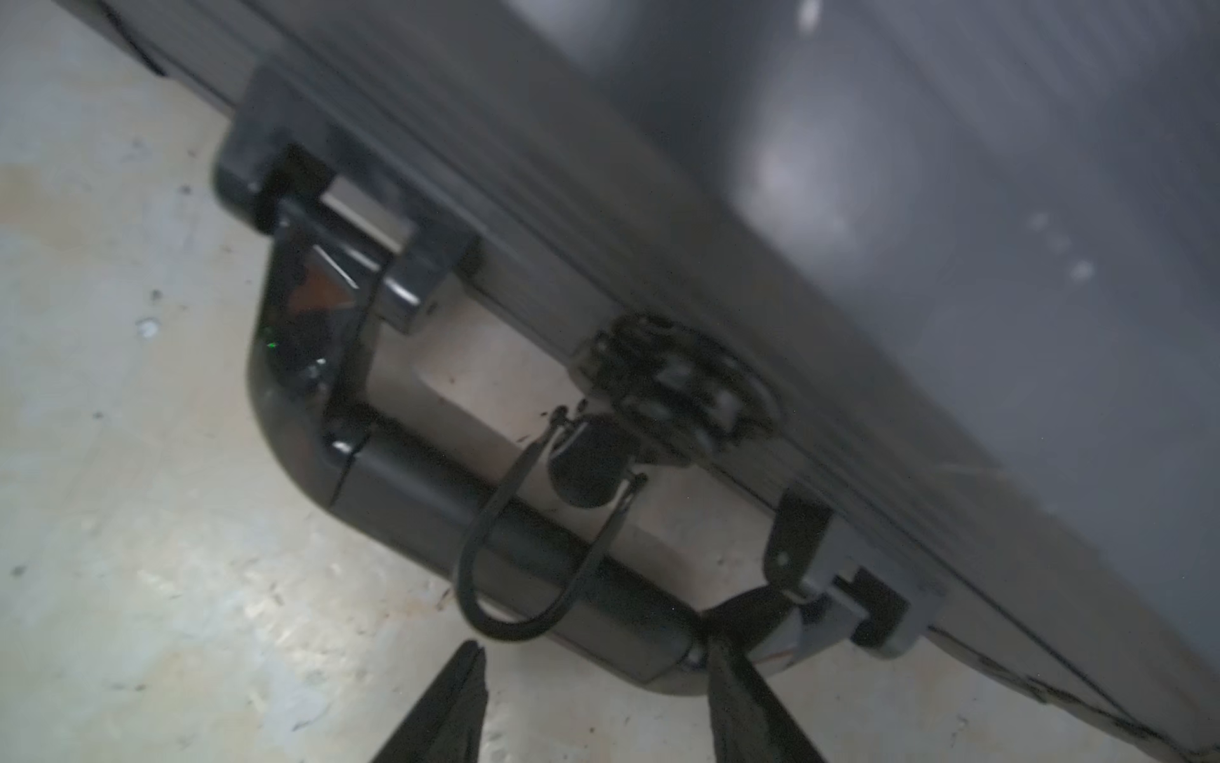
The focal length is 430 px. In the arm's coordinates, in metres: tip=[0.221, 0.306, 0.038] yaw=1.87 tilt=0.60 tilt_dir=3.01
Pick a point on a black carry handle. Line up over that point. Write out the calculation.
Black carry handle: pixel (422, 489)
Where the gripper would land: (601, 631)
Gap right in the image ≈ -0.040 m
Gap up in the image ≈ 0.031 m
Image right, in the arm's axes = (cos(yaw), sin(yaw)) = (cos(1.87), sin(1.87)) = (-0.295, 0.956)
Image up, in the arm's axes = (-sin(yaw), cos(yaw)) = (-0.956, -0.295)
Move = gap right · image right + gap up · image up = -0.040 · (-0.295, 0.956) + 0.031 · (-0.956, -0.295) = (-0.018, -0.047) m
Goal = tip + move = (0.221, 0.306) + (-0.018, -0.047) = (0.203, 0.259) m
Length of the move = √((-0.018)² + (-0.047)²) = 0.050 m
Lined up already (within 0.02 m)? 0.050 ≥ 0.02, so no
